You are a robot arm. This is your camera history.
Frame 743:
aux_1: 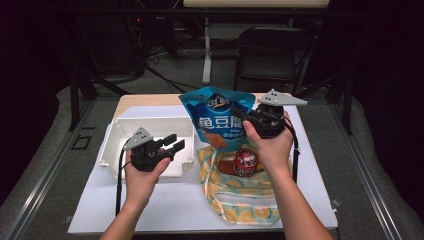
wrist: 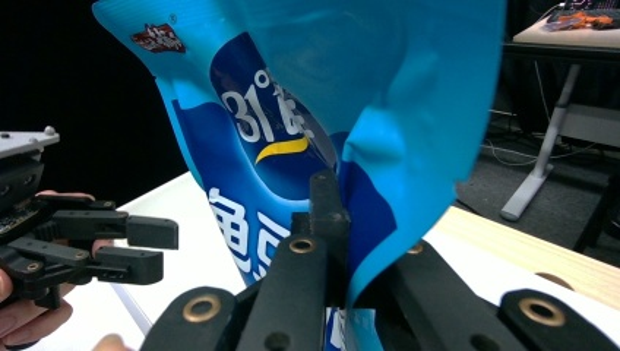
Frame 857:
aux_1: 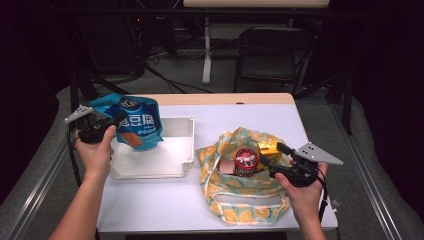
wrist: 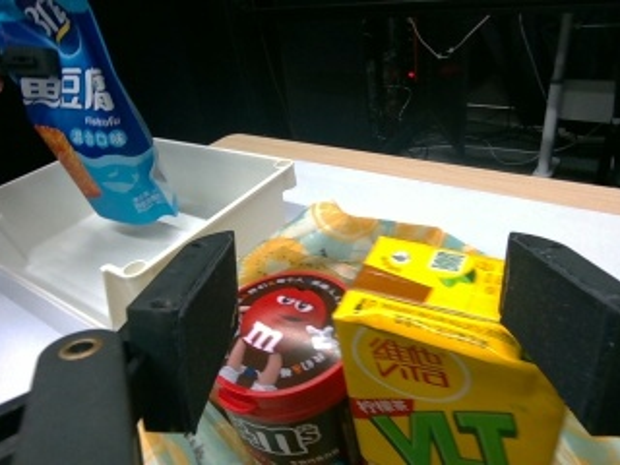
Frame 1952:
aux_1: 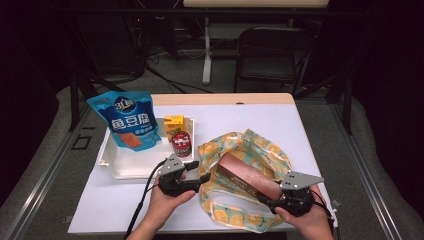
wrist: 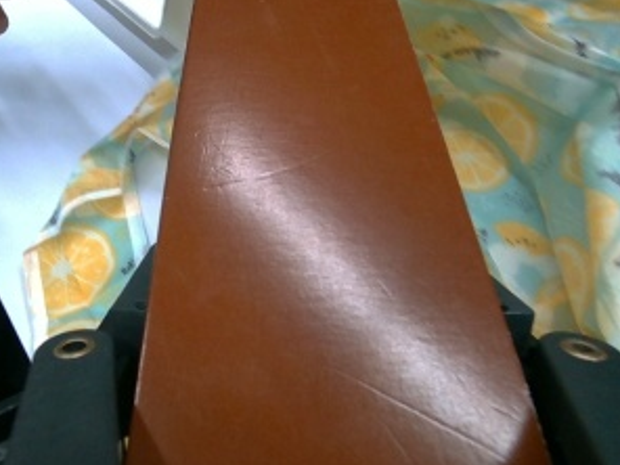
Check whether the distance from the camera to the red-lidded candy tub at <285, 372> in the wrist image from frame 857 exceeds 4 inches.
Yes
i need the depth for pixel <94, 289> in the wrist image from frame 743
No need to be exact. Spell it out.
Seventeen inches
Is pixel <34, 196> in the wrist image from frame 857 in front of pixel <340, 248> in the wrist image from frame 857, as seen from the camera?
No
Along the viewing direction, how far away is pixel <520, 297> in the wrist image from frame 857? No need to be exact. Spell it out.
Three inches
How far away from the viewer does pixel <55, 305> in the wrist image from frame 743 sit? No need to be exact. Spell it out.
Nine inches
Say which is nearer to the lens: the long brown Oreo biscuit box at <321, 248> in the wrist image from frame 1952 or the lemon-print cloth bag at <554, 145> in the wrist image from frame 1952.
The long brown Oreo biscuit box
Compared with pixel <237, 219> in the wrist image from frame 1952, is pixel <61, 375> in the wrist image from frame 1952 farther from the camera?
No
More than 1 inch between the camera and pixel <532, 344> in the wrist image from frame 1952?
Yes
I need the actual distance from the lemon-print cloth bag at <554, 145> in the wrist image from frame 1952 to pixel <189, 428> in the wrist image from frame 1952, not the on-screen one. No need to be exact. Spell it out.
Ten inches
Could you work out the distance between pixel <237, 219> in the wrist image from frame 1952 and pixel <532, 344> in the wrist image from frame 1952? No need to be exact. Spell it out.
Two inches
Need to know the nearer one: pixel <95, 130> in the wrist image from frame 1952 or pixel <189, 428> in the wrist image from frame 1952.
Pixel <189, 428> in the wrist image from frame 1952
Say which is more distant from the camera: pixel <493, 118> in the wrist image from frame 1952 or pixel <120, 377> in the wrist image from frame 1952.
Pixel <493, 118> in the wrist image from frame 1952
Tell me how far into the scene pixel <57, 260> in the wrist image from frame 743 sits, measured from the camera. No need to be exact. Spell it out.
Eight inches
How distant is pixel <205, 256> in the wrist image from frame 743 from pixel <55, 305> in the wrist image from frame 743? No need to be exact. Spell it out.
Ten inches
